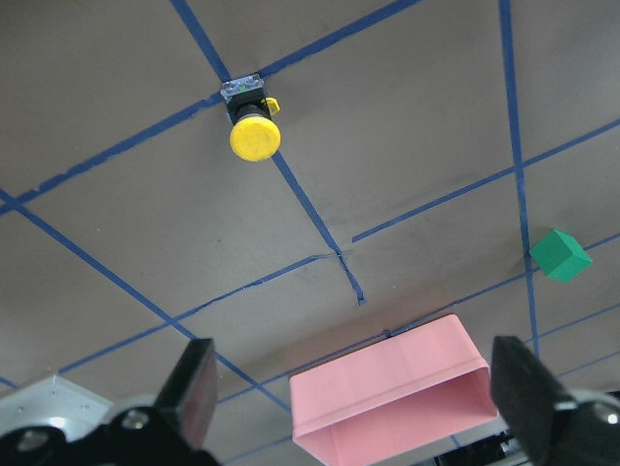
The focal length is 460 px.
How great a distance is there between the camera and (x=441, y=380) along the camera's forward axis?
2.196ft

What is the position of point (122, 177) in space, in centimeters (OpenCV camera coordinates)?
(-17.9, -5.3, 44.3)

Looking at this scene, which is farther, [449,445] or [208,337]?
[449,445]

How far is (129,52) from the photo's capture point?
1.187 ft

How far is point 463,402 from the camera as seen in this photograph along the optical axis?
0.861 meters

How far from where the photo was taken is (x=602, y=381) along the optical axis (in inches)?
43.49

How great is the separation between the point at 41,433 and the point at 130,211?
404 mm

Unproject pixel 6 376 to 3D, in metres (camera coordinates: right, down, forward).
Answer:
(-0.409, 0.194, 0.626)

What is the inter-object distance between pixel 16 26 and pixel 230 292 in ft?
1.183

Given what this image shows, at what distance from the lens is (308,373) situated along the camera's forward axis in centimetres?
76.4

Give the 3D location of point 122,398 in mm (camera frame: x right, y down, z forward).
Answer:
(-291, 257, 720)

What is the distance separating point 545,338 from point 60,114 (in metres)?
0.874

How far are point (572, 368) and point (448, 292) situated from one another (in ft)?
1.752

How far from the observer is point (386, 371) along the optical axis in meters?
0.713

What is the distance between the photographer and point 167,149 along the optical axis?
0.430 m

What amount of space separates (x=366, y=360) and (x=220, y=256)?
1.074ft

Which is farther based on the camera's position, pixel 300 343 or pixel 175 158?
pixel 300 343

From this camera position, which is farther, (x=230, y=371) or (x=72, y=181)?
(x=230, y=371)

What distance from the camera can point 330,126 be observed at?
445mm

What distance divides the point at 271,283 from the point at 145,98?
28.7 centimetres

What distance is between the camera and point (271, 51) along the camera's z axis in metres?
0.382

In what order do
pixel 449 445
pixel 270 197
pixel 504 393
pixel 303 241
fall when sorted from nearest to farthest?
pixel 504 393 < pixel 270 197 < pixel 303 241 < pixel 449 445

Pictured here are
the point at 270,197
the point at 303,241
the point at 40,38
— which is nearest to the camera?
the point at 40,38
